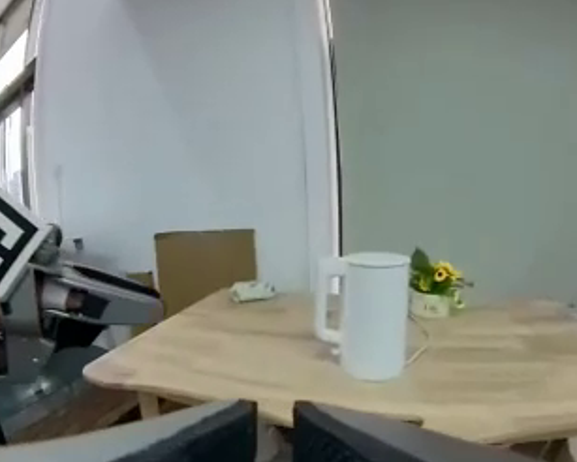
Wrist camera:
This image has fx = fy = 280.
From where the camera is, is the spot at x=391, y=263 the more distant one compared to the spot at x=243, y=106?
No
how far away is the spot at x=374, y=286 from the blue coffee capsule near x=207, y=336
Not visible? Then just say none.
none
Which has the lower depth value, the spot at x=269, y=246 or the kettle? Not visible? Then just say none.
The kettle
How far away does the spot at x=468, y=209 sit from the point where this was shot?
117.3 centimeters
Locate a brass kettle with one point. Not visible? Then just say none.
none
